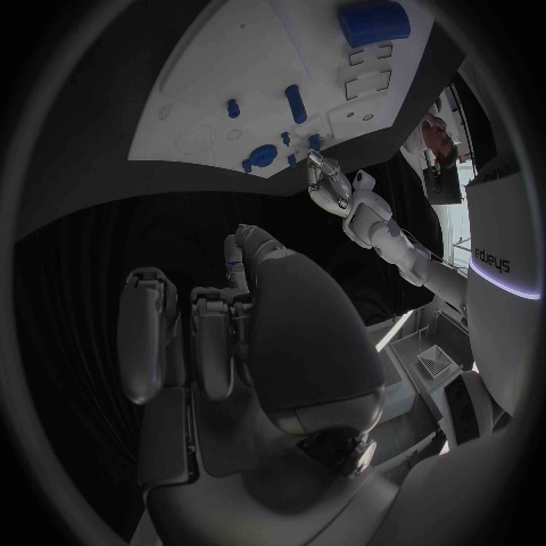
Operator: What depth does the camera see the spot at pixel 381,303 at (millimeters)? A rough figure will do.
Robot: 1128
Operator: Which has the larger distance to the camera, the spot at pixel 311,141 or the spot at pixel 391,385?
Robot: spot at pixel 391,385
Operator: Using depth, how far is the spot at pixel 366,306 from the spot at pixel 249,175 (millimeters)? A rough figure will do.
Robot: 1250
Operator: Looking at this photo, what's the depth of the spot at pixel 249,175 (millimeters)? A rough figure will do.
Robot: 405
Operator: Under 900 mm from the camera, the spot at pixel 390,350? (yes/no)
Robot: no
